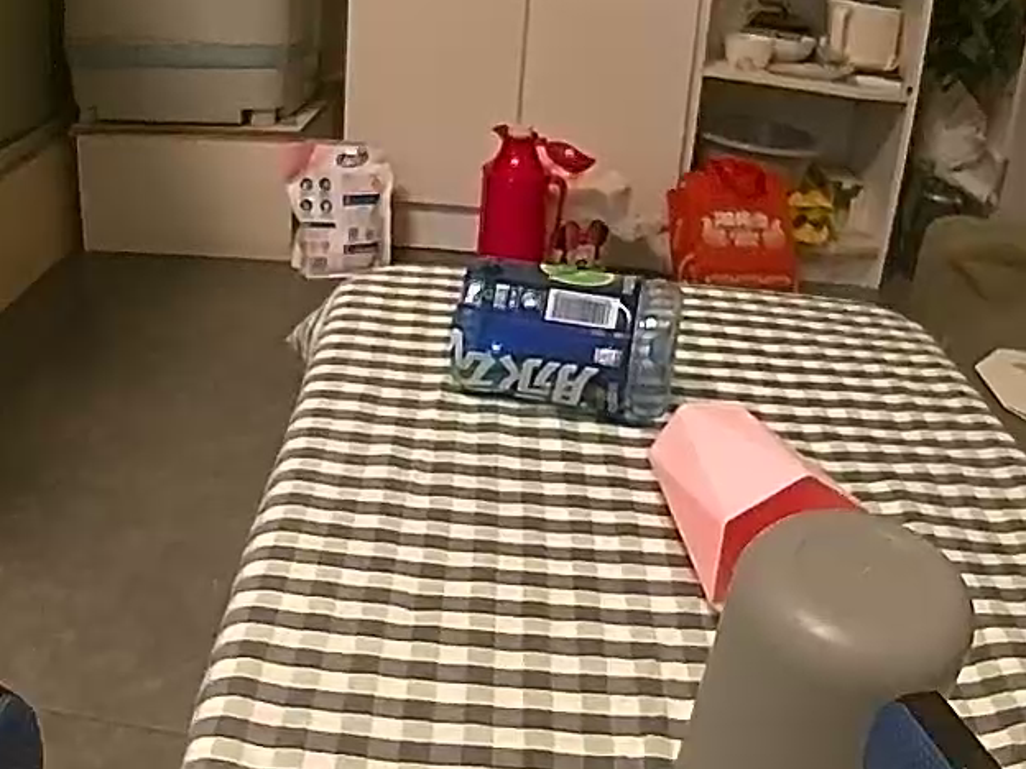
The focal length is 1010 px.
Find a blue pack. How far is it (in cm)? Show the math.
Location: (546, 334)
Edge pixels: (454, 325), (672, 355)
Span in the image = sqrt((672 - 454)^2 + (355 - 325)^2) = 220 px
Actual span ≈ 10.8 cm
Depth = focal length * actual span / span in the image = 1010 * 10.8 / 220 = 49.6 cm
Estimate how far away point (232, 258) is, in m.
2.044
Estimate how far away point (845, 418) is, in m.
0.530
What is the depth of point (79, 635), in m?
1.052
